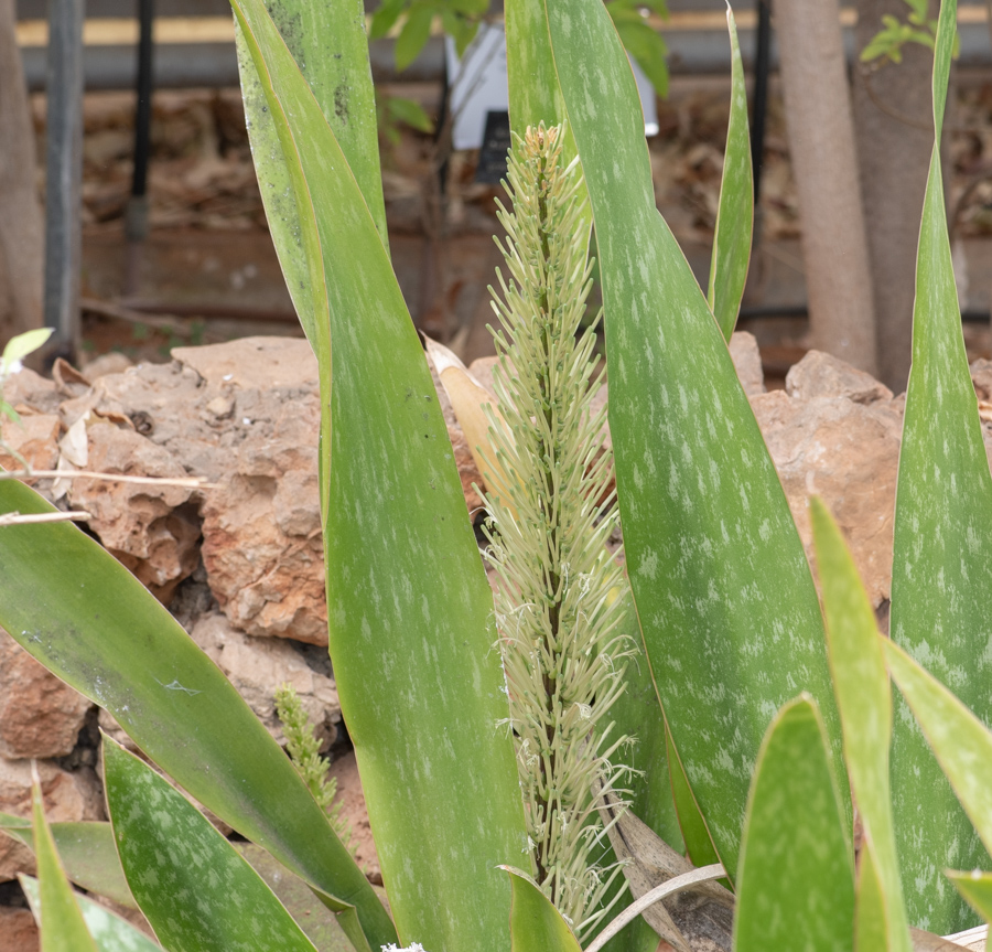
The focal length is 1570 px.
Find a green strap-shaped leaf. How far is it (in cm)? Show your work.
Pixel: (733, 205)
Edges: (726, 338), (730, 10)
Apparent span = √((730 - 726)² + (338 - 10)²) = 328 px
Actual span ≈ 22.5 cm
Distance = focal length · actual span / apparent span = 1570 · 22.5 / 328 = 107.7 cm
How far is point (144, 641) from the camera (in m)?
0.96
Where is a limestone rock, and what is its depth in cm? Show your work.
Pixel: (271, 532)
Edges: (265, 633), (278, 406)
Apparent span = √((278 - 265)² + (633 - 406)²) = 227 px
Actual span ≈ 19.2 cm
Distance = focal length · actual span / apparent span = 1570 · 19.2 / 227 = 132.8 cm
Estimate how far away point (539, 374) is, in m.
0.92
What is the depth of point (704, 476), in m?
0.93
